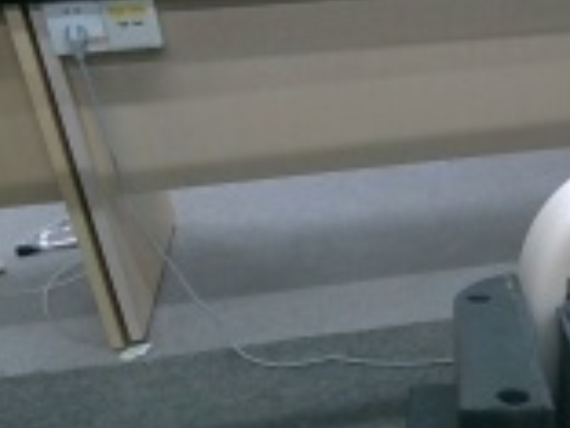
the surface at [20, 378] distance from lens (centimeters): 168
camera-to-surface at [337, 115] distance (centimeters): 155
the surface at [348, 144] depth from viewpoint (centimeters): 158
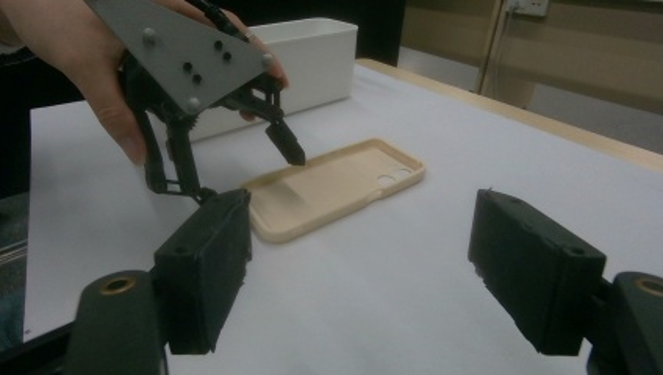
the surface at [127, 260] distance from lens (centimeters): 25
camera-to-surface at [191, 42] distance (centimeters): 17
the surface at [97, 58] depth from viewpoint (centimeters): 20
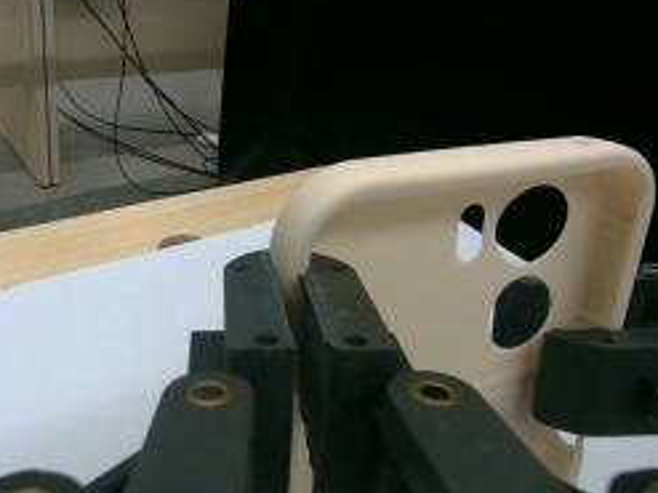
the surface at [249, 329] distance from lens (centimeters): 8
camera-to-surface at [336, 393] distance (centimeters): 8
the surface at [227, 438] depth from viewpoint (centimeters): 6
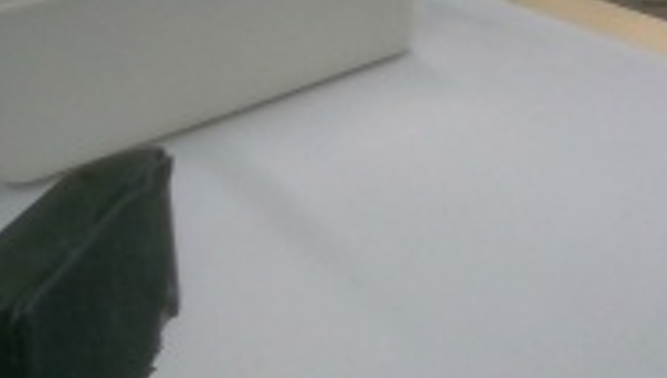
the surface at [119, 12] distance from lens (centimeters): 38
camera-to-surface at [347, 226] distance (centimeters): 36
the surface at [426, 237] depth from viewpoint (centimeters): 35
